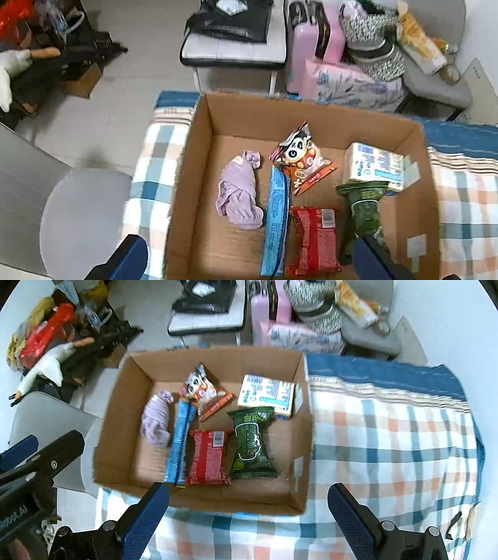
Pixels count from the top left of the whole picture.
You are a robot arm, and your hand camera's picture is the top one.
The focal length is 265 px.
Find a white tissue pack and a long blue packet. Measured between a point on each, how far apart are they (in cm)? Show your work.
White tissue pack: at (375, 165), depth ~ 37.0 cm
Long blue packet: at (275, 220), depth ~ 35.6 cm
Gap across the image ~ 17.4 cm
Depth gap = 37.0 - 35.6 = 1.4 cm
Straight-line distance = sqrt(gap across the image**2 + depth gap**2) = sqrt(17.4**2 + 1.4**2) = 17.5 cm
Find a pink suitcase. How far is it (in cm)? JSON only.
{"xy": [315, 40], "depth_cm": 98.3}
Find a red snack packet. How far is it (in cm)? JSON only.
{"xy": [313, 240], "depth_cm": 34.5}
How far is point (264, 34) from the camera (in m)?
0.984
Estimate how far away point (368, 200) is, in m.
0.343
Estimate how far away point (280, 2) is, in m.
1.071
